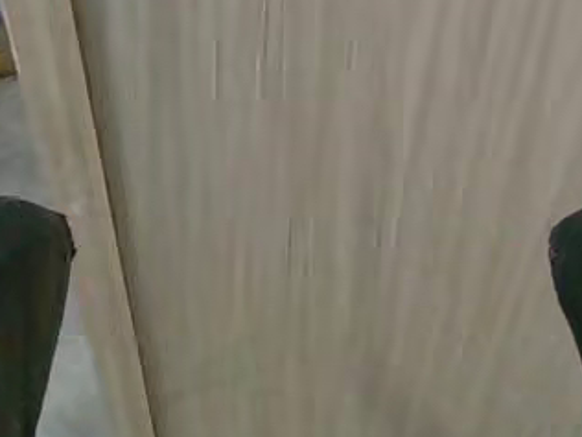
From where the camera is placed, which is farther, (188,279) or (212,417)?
(212,417)

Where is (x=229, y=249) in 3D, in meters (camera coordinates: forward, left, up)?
(0.232, 0.019, -0.010)

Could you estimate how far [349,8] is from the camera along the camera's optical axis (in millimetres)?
187

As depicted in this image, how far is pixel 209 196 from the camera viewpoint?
216mm

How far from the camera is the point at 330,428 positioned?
0.998 ft

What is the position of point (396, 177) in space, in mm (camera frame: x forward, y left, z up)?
(229, -32, 12)

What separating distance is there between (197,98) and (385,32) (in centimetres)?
5.2

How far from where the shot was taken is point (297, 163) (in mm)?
216

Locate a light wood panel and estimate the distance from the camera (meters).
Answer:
(441, 115), 0.217 meters

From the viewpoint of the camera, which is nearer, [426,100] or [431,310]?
[426,100]

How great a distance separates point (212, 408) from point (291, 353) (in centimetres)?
3.8

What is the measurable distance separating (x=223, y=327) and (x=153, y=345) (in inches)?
0.95

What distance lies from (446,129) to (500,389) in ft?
0.45

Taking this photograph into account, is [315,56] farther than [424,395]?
No

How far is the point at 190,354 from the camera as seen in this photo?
0.26 m

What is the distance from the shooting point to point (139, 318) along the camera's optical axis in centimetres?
24.1

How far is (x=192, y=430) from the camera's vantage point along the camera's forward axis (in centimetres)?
28.5

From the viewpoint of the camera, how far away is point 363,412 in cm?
30.2
